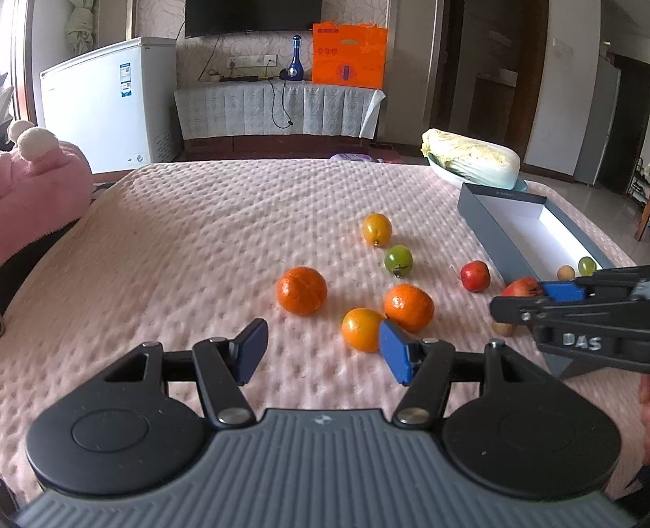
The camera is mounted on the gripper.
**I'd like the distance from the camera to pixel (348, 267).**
Roughly 29.6cm.

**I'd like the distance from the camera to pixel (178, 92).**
Roughly 145.8cm.

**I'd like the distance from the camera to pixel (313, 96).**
Roughly 154.9cm.

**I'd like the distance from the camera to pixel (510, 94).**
Roughly 228.7cm.

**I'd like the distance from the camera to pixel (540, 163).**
Roughly 226.4cm.

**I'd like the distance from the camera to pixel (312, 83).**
Roughly 154.8cm.

